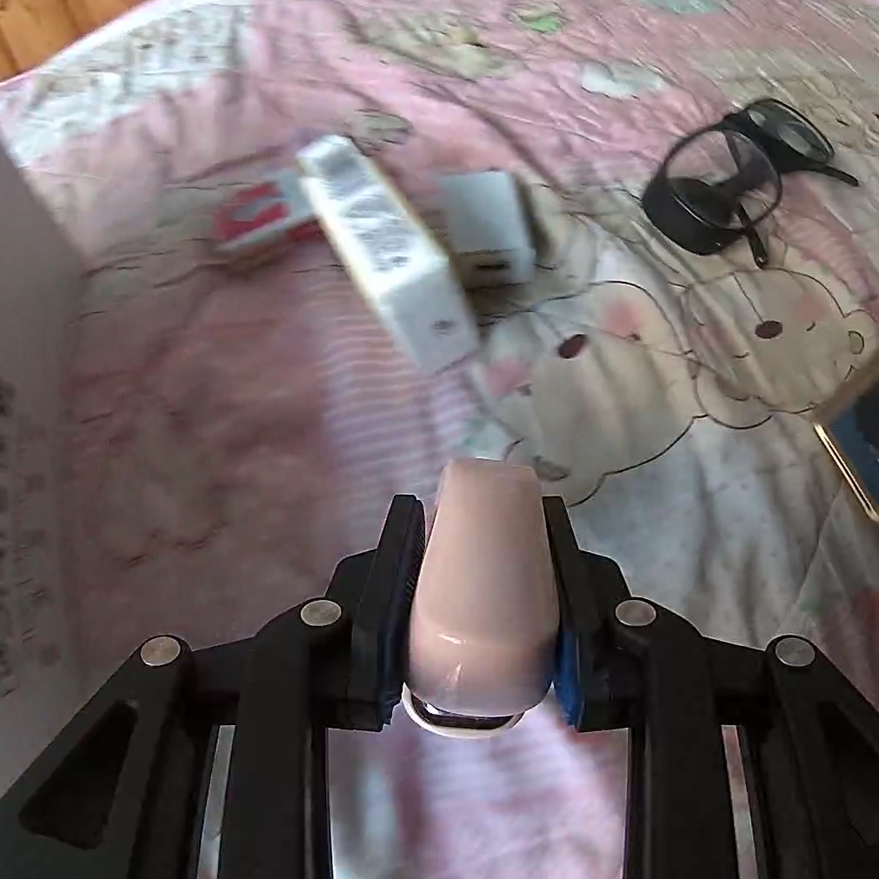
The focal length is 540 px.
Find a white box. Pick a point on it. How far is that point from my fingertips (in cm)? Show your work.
Where the fingertips would meet: at (474, 512), depth ~ 13.1 cm
White box: at (396, 263), depth ~ 14.1 cm
Ahead = object depth - fingertip depth = 14.1 - 13.1 = 1.0 cm
Right of the fingertips ~ -2.1 cm
Down from the fingertips ~ -6.4 cm
Total distance = sqrt(ahead**2 + right**2 + down**2) = sqrt(1.0**2 + (-2.1)**2 + (-6.4)**2) = 6.8 cm
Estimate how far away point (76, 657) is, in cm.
12.9
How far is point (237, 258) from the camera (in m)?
0.198
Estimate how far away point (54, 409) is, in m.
0.169
